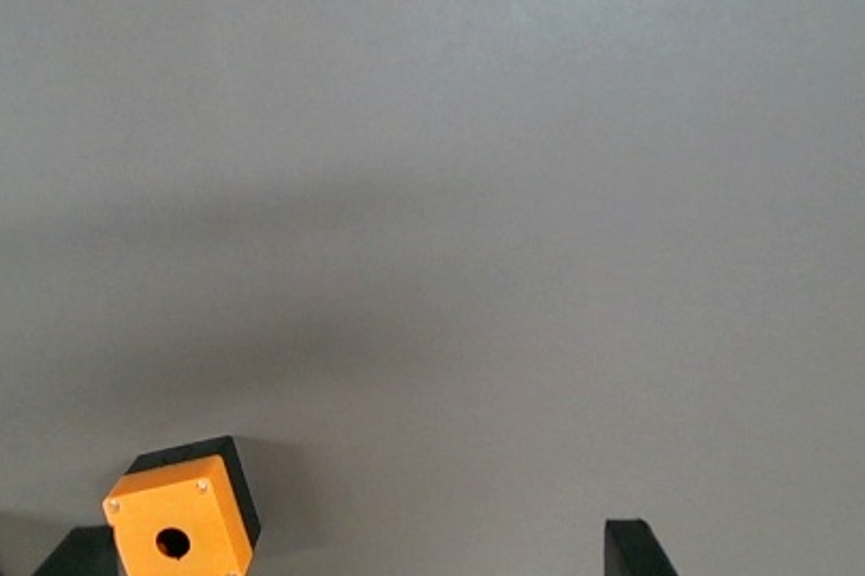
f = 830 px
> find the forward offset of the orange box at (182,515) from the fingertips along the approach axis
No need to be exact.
The orange box at (182,515): 0.34 meters.
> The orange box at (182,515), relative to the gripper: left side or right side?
Easy: left.
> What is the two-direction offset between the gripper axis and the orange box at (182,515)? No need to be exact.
You'd move 0.13 meters to the left and 0.16 meters down.
